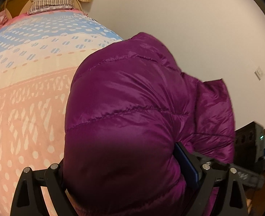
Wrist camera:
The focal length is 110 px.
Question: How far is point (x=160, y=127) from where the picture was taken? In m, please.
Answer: about 0.08m

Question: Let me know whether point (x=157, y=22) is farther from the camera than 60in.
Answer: no

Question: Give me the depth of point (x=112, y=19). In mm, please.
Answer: about 1458mm

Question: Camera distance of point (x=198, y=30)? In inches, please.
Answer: about 29in

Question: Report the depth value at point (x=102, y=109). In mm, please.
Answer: about 73mm

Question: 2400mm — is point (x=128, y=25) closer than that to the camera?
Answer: yes

